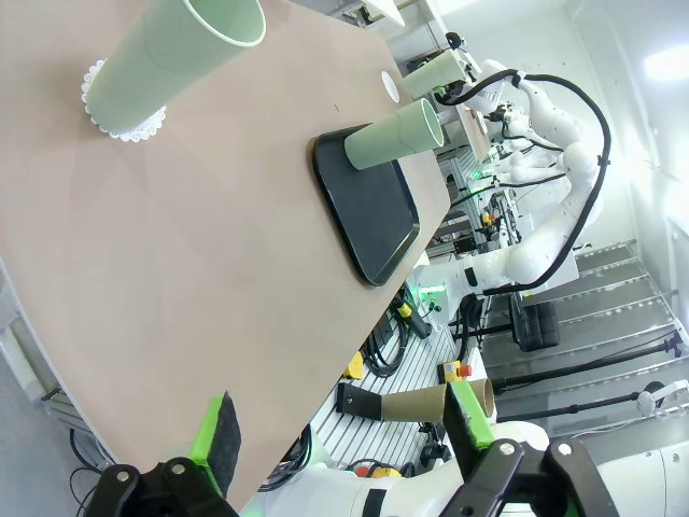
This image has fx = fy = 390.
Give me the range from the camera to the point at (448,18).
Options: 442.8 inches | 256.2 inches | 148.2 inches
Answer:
148.2 inches
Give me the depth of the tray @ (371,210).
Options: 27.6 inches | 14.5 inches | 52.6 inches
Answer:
27.6 inches
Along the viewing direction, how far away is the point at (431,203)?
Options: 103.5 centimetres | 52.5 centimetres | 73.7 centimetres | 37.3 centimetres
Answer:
103.5 centimetres
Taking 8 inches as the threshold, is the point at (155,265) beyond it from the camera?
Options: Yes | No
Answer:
Yes
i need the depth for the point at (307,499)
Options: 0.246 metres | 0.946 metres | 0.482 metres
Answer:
0.482 metres
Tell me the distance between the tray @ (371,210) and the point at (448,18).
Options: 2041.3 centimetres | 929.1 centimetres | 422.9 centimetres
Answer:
422.9 centimetres
